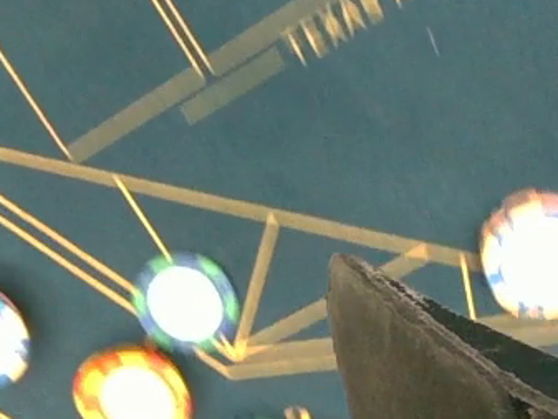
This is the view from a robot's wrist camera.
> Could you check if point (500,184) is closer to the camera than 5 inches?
No
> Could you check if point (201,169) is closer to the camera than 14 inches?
Yes
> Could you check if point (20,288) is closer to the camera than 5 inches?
No
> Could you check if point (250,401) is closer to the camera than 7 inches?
No
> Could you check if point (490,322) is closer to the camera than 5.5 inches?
No
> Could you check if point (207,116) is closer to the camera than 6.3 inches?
No
